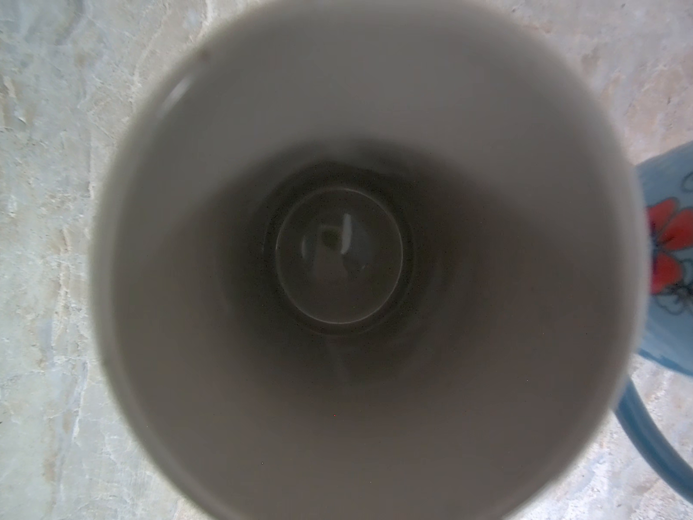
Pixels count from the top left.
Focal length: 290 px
Estimate the camera's range to the point at (48,362).
15.8 centimeters
Estimate the camera's range to the point at (575,476).
18.1 centimeters
Estimate the camera's range to the point at (571,485).
18.1 centimeters
Estimate the camera's range to the point at (108,394).
16.1 centimeters
Estimate the camera's range to the point at (93,30).
15.5 centimeters
